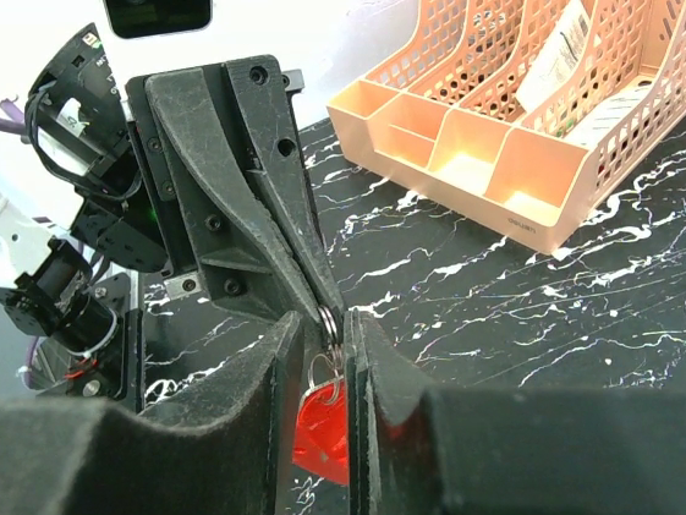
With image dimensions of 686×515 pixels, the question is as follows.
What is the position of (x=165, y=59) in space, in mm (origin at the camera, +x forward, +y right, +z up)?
(202, -74, 83)

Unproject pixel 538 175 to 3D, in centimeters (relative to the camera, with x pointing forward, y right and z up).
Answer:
(49.2, 20.1, 8.4)

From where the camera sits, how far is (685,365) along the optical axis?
0.366 meters

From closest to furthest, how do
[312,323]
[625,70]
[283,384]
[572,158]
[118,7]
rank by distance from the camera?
[283,384] → [312,323] → [118,7] → [572,158] → [625,70]

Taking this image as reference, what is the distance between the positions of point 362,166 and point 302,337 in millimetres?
522

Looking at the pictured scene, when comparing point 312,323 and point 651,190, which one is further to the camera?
point 651,190

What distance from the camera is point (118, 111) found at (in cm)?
25.6

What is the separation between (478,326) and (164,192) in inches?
12.82

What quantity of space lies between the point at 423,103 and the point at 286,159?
40.9 centimetres

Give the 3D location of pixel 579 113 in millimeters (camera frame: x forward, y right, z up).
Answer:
(557, 276, 169)

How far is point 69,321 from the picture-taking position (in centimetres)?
51.3

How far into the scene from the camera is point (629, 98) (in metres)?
0.545

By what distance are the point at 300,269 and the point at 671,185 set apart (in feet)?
1.575

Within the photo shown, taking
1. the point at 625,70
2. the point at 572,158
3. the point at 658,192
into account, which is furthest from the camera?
the point at 625,70

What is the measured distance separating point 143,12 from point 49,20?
0.535 metres

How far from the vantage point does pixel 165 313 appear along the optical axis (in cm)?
57.4

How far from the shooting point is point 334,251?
0.561 metres

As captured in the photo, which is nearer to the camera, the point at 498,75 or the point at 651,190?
the point at 651,190

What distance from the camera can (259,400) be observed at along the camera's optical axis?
3.12 inches

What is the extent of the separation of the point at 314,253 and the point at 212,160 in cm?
5.5

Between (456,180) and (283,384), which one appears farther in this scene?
(456,180)

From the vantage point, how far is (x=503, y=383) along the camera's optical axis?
15.72 inches

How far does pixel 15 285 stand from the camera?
44.8 centimetres
